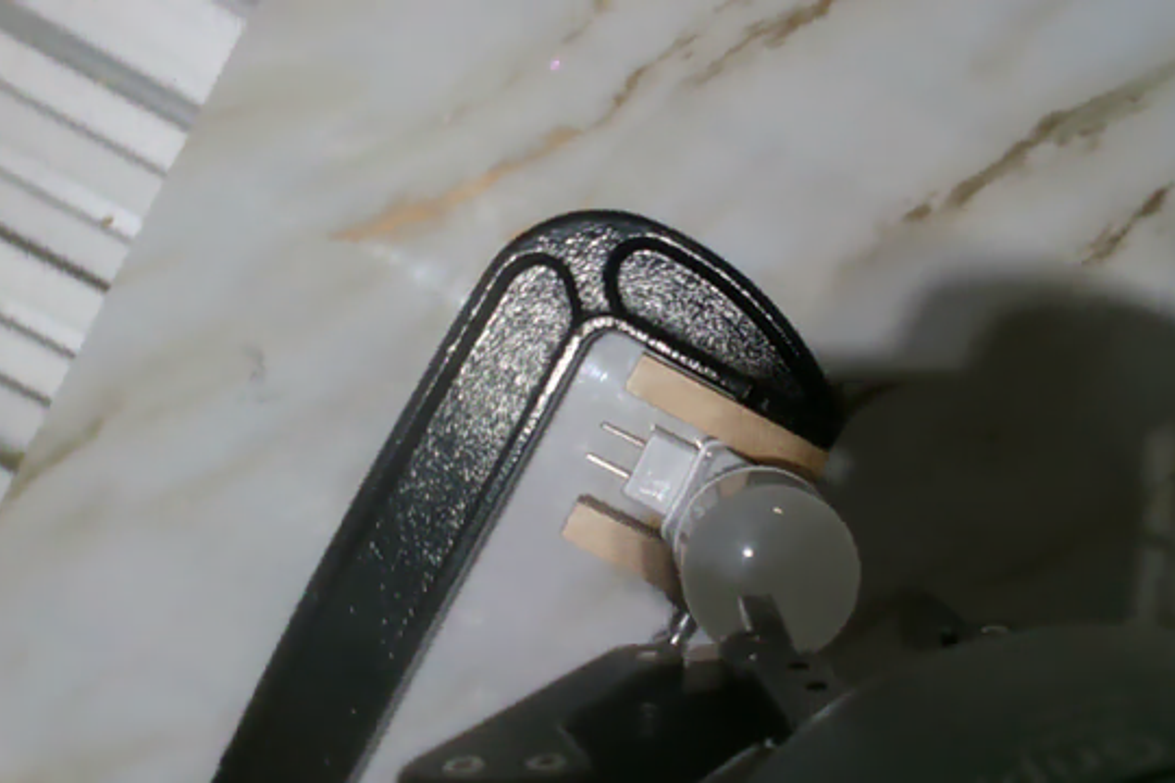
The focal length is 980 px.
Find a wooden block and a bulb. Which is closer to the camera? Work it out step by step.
Wooden block: pixel (677, 392), depth: about 34.6 cm
Bulb: pixel (764, 533), depth: about 26.0 cm
Comparison: 26.0 < 34.6
Answer: bulb
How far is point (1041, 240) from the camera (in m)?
0.370
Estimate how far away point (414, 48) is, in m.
0.358
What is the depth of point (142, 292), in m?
0.358
